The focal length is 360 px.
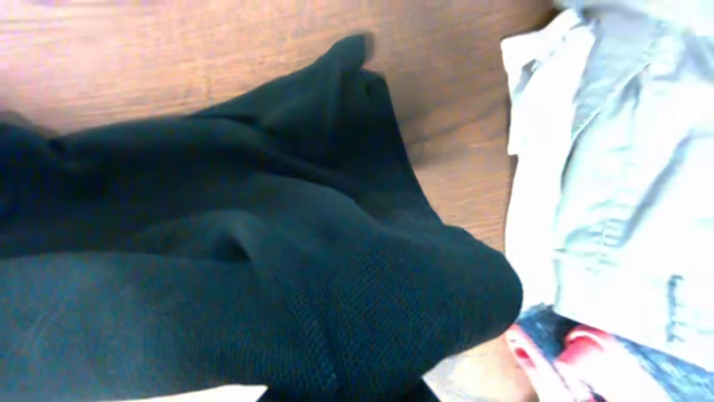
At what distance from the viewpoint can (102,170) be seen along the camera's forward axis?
36.3 centimetres

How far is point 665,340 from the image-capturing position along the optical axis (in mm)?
225

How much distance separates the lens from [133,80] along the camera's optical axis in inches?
14.85

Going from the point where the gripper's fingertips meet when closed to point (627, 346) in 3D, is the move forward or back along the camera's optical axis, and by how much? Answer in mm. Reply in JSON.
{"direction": "forward", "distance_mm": 135}

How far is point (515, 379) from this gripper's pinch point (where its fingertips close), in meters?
0.28

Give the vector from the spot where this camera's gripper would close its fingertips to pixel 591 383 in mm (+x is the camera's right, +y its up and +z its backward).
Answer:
(157, -86, -141)

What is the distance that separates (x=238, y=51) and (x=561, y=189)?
12.68 inches

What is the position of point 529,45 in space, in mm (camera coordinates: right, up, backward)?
(154, 135, -315)

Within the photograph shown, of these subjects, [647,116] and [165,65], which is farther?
[165,65]

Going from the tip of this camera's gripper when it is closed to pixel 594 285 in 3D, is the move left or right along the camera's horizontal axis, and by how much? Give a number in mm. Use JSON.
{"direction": "right", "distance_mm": 162}

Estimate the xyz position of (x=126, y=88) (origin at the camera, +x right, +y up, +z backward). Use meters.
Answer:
(-0.239, 0.116, -0.377)

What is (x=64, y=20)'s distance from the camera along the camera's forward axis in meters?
0.39

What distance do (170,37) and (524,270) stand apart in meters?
0.41

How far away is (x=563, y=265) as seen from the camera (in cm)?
25.3

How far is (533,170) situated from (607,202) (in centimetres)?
5.7

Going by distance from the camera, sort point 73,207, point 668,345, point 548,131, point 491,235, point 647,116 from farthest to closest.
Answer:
point 73,207 → point 491,235 → point 548,131 → point 647,116 → point 668,345

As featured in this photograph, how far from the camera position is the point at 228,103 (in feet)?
1.18

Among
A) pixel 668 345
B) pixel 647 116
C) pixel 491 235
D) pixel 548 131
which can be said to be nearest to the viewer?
pixel 668 345

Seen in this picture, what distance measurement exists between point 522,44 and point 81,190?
44.8cm

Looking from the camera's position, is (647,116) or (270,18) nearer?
(647,116)

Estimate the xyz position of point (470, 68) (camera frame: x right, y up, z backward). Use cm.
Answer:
(10.8, 12.2, -33.5)

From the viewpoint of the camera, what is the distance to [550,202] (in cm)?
28.1

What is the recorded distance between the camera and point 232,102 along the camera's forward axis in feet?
1.18

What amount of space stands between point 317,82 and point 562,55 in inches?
8.22

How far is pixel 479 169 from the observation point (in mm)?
327

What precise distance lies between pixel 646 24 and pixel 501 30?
11.5cm

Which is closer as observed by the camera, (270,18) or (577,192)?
(577,192)
